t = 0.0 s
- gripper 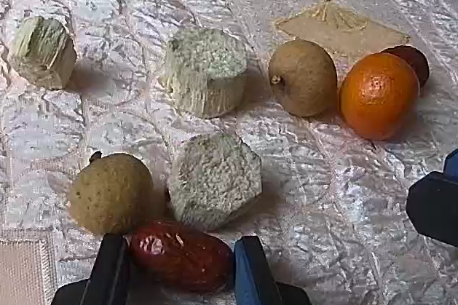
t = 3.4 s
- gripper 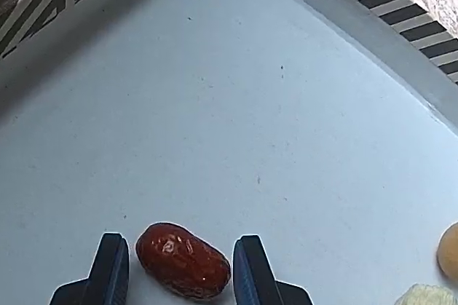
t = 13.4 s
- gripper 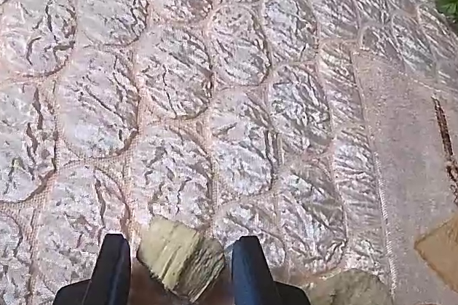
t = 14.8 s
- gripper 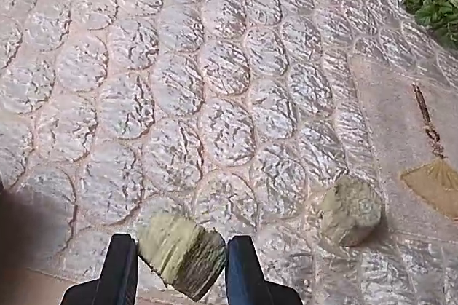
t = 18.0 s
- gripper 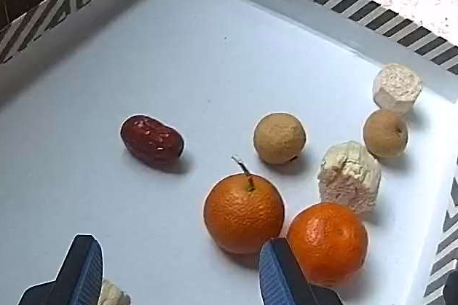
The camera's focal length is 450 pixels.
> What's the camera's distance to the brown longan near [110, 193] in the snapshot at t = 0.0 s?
Around 12.0 centimetres.
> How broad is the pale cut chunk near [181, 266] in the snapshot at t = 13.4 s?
Around 2.4 centimetres.
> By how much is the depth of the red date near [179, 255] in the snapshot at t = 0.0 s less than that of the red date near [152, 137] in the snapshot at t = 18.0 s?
7.5 centimetres.
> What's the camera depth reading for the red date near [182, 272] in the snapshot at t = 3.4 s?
Around 12.2 centimetres.
